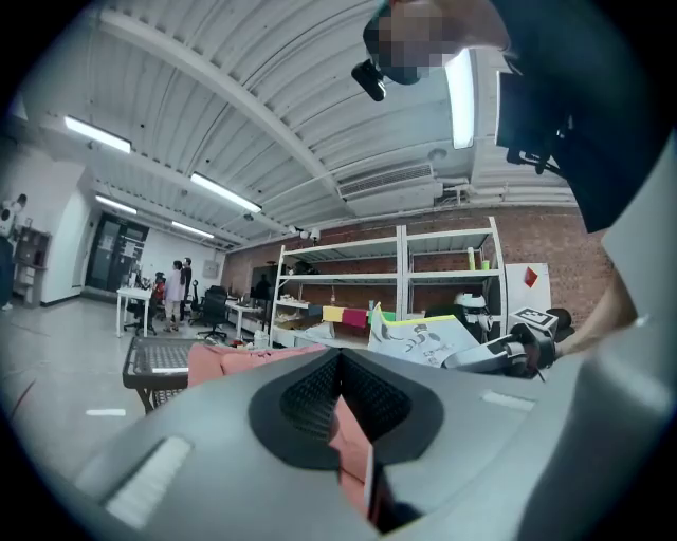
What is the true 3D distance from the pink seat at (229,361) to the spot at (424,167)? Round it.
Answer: 2.3 m
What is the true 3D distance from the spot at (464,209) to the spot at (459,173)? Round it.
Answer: 0.5 m
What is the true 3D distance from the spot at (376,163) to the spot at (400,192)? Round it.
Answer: 0.5 m
